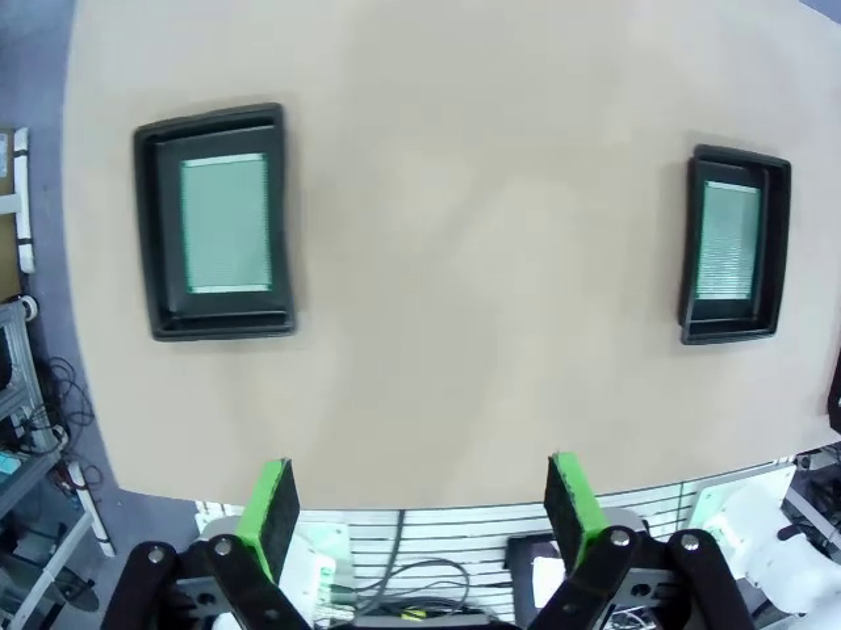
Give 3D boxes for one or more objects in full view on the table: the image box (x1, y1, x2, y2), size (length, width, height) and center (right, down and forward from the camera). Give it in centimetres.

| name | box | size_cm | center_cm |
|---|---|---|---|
| black plastic tray | [134, 104, 296, 341] | [19.2, 13.7, 3.1] | [-17.4, -7.6, 37.1] |
| black plastic tray | [678, 144, 791, 345] | [19.0, 14.5, 3.0] | [31.4, -7.0, 39.6] |

